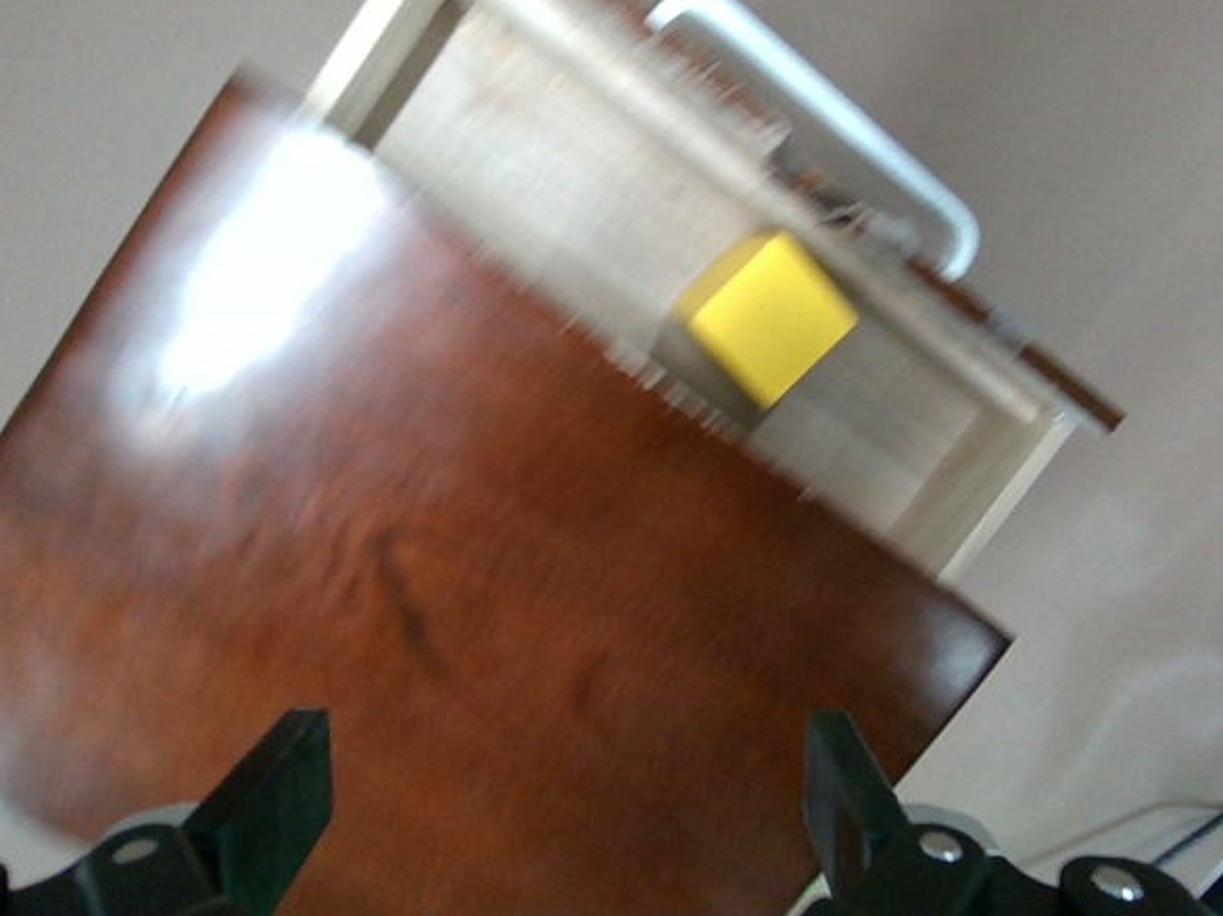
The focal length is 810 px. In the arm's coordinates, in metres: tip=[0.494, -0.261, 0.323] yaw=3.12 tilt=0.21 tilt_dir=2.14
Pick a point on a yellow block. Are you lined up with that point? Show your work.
Yellow block: pixel (764, 309)
Going straight down, the gripper lands at: (548, 514)
Gap right in the image ≈ 0.087 m
Gap up in the image ≈ 0.064 m
Image right, in the arm's axes = (cos(yaw), sin(yaw)) = (cos(3.12), sin(3.12)) = (-1.000, 0.022)
Image up, in the arm's axes = (-sin(yaw), cos(yaw)) = (-0.022, -1.000)
Move = gap right × image right + gap up × image up = 0.087 × (-1.000, 0.022) + 0.064 × (-0.022, -1.000) = (-0.088, -0.062) m
New position = tip + move = (0.494, -0.261) + (-0.088, -0.062) = (0.406, -0.323) m
Length of the move = √((-0.088)² + (-0.062)²) = 0.108 m
Lined up (within 0.02 m)? 0.108 ≥ 0.02, so no
